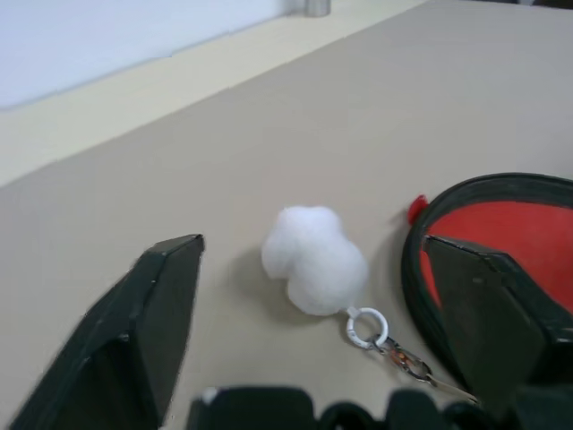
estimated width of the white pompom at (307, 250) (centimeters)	4.0
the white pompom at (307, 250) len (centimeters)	6.3
